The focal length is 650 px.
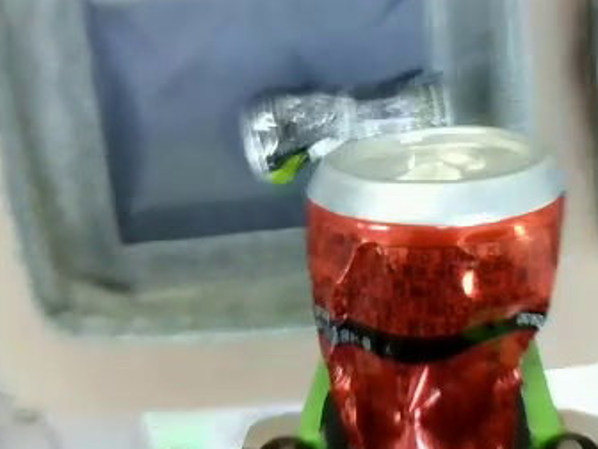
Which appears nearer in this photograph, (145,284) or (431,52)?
(431,52)

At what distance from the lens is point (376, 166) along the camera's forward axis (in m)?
0.124

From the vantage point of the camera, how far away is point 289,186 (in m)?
0.404

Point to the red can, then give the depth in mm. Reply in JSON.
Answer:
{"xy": [429, 307], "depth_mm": 114}

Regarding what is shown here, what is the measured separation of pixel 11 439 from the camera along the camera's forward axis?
1660mm

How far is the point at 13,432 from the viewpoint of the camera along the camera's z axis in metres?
1.652

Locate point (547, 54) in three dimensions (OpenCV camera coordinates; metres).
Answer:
(0.152, -0.106, 0.370)

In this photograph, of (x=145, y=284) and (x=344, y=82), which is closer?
(x=344, y=82)

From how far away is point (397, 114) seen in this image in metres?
0.345

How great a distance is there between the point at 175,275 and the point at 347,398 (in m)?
0.308

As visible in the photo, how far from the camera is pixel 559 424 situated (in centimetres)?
11.3

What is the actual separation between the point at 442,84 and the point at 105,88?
0.685 feet

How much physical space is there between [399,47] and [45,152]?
23.1 centimetres

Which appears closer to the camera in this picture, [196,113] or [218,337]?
[218,337]

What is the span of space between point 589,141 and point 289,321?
22.3 centimetres

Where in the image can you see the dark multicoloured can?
(342, 125)

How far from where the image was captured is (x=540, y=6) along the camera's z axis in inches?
14.21

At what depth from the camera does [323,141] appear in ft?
1.162

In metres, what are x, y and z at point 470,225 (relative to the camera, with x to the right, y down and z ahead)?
(0.029, 0.000, 0.108)
